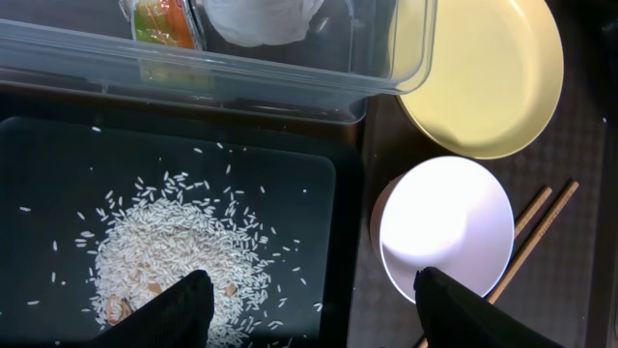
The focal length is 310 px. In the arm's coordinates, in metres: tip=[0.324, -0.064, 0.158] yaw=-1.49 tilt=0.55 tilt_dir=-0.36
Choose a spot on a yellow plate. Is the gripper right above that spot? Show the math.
Yellow plate: at (481, 105)
Going straight down, the gripper lands at: (259, 222)
Offset right in the picture ≈ 0.210 m
Offset up in the picture ≈ 0.108 m
Picture right, in the arm's axes = (cos(yaw), sin(yaw)) = (cos(-1.49), sin(-1.49)) = (0.081, -0.997)
Picture up, in the arm's axes = (-sin(yaw), cos(yaw)) = (0.997, 0.081)
Move = offset right * picture right + offset up * picture up = 0.210 * (0.081, -0.997) + 0.108 * (0.997, 0.081) = (0.125, -0.201) m
New position = tip + move = (0.324, -0.064) + (0.125, -0.201) = (0.449, -0.265) m
Length of the move = sqrt(0.125^2 + (-0.201)^2) = 0.237 m
Lined up (within 0.02 m)? 0.237 >= 0.02, so no
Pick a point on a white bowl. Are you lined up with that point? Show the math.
White bowl: at (442, 227)
Going straight down, the gripper lands at: (259, 222)
Offset right in the picture ≈ 0.166 m
Offset up in the picture ≈ -0.007 m
Picture right, in the arm's axes = (cos(yaw), sin(yaw)) = (cos(-1.49), sin(-1.49)) = (0.081, -0.997)
Picture up, in the arm's axes = (-sin(yaw), cos(yaw)) = (0.997, 0.081)
Move = offset right * picture right + offset up * picture up = 0.166 * (0.081, -0.997) + (-0.007) * (0.997, 0.081) = (0.006, -0.166) m
New position = tip + move = (0.324, -0.064) + (0.006, -0.166) = (0.330, -0.230) m
Length of the move = sqrt(0.006^2 + (-0.166)^2) = 0.166 m
Lined up (within 0.02 m)? 0.166 >= 0.02, so no
